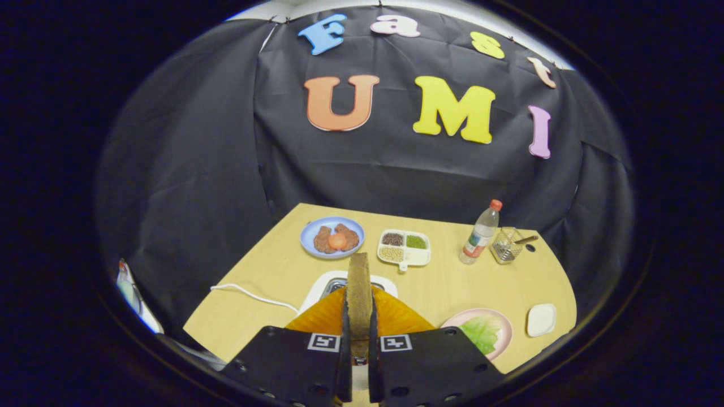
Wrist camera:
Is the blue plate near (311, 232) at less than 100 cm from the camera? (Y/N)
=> Y
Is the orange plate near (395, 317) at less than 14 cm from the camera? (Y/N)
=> Y
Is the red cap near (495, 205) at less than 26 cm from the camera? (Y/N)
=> N
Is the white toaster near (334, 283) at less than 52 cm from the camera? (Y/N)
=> Y
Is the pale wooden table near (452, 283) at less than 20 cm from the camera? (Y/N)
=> N
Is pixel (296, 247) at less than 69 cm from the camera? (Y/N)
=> Y
